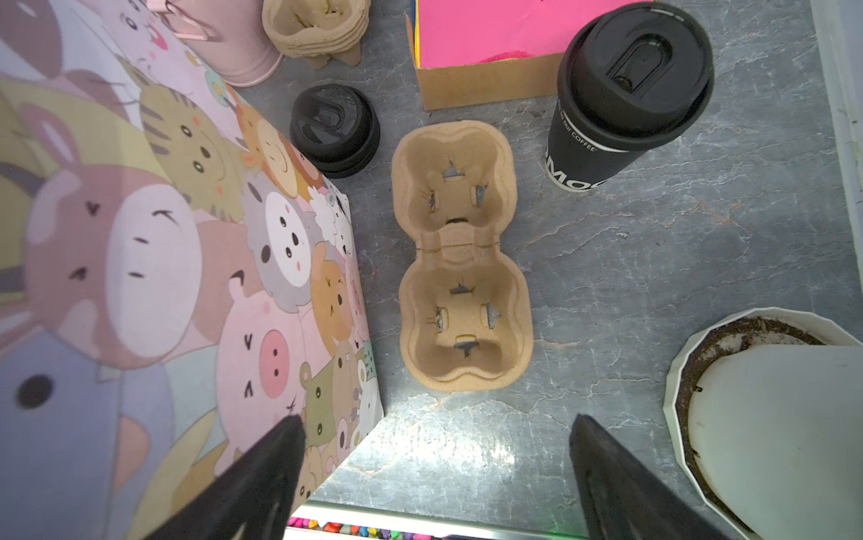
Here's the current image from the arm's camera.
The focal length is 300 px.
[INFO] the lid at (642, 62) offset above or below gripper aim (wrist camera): up by 0.107m
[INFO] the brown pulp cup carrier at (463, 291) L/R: right
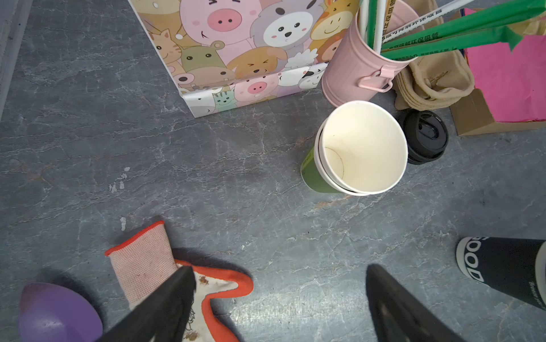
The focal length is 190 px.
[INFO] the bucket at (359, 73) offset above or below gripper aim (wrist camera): up by 0.079m
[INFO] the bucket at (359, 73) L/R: right
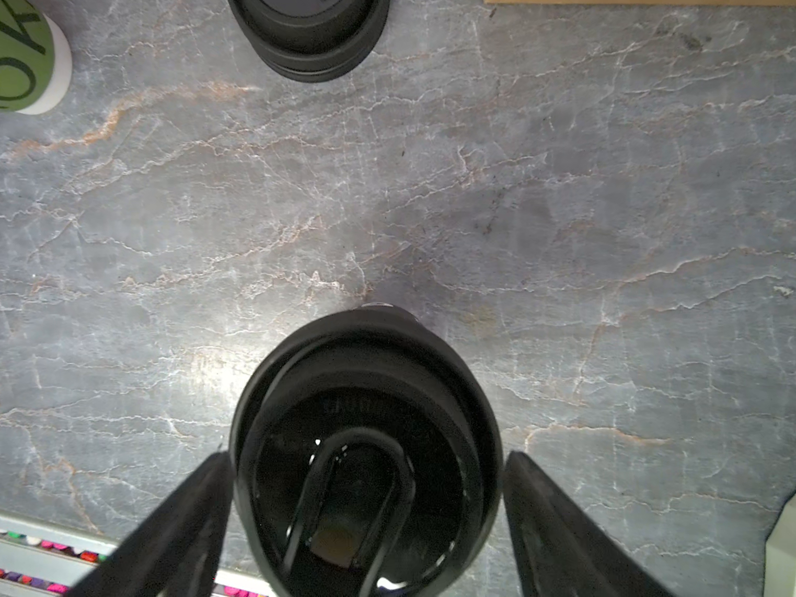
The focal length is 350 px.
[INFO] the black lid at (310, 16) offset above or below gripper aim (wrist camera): up by 0.117m
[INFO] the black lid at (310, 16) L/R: left
